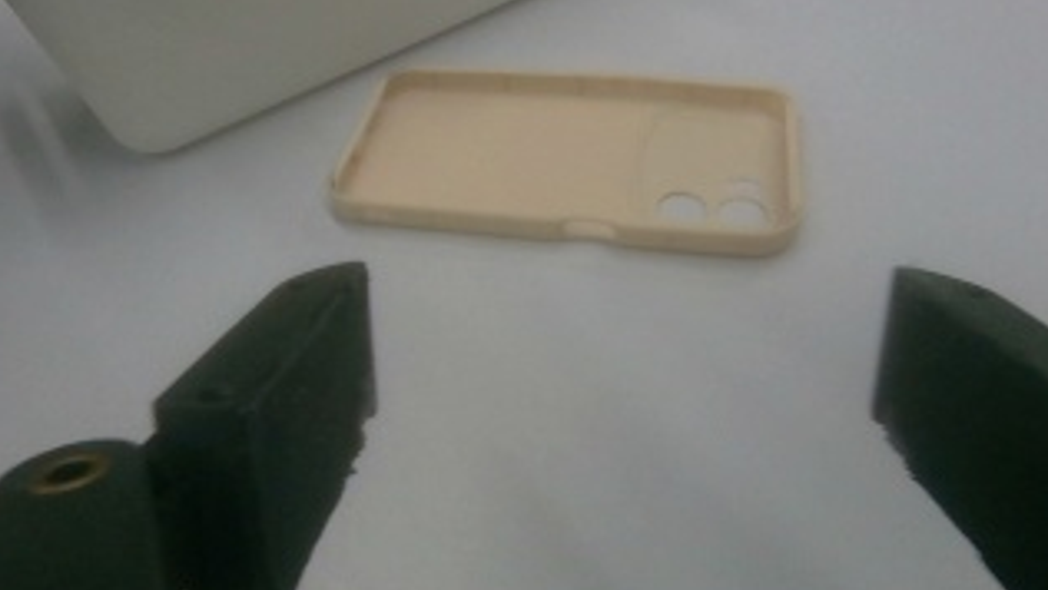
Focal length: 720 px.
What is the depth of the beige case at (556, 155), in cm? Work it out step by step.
Physical size ≈ 16.8 cm
Edges: (356, 139), (799, 175)
Size in the image = √((799 − 356)² + (175 − 139)²) = 444 px
Depth = focal length × physical size ÷ size in the image = 720 × 16.8 ÷ 444 = 27.2 cm
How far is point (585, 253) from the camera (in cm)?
24.3
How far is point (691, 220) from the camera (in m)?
0.25
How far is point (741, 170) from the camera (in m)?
0.26
